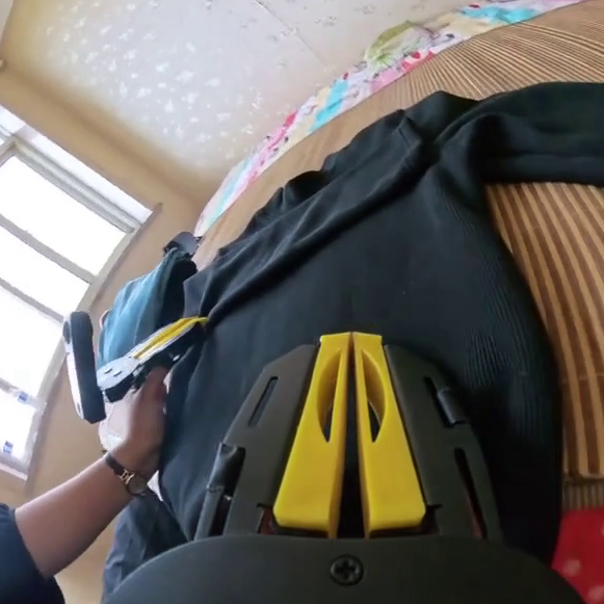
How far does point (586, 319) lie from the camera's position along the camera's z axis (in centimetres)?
8.9

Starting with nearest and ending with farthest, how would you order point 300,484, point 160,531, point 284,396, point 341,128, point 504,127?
1. point 300,484
2. point 284,396
3. point 504,127
4. point 160,531
5. point 341,128

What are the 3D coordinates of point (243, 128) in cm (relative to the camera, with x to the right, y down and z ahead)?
(-35.0, -98.3, 151.3)

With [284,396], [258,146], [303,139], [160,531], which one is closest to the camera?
[284,396]

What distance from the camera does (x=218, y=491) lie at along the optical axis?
0.061 meters

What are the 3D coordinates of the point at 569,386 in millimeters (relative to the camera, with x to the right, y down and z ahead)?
(108, 31, 83)

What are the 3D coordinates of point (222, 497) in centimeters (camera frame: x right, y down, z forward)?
(-2.1, 4.6, 6.0)

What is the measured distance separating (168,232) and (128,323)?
1.361 meters

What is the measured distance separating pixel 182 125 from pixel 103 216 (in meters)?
0.768

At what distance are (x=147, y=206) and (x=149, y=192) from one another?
0.108 meters

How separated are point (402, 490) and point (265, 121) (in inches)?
69.24

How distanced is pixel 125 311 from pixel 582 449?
2.653ft

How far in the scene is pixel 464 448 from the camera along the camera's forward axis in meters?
0.062

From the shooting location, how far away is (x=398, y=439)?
0.069 metres

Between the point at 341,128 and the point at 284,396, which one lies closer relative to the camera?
the point at 284,396

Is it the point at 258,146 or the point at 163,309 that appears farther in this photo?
the point at 258,146

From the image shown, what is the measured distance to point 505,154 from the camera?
16.3cm

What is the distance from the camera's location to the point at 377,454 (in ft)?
0.214

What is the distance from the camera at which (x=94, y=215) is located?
166.8 centimetres

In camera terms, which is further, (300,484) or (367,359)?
(367,359)

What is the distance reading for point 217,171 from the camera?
177.4 centimetres

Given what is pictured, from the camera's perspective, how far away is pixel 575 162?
4.71 inches

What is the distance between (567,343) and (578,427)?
0.038 m
